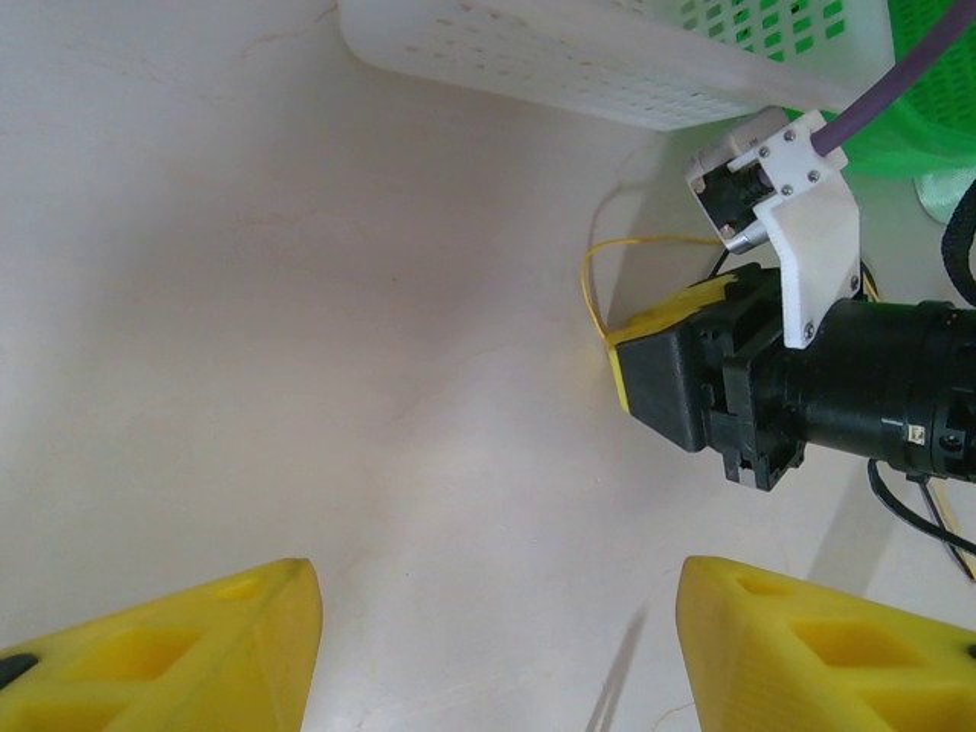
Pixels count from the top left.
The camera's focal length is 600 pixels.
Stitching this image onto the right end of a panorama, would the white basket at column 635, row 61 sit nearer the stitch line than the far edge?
No
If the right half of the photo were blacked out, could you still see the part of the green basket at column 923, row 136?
No
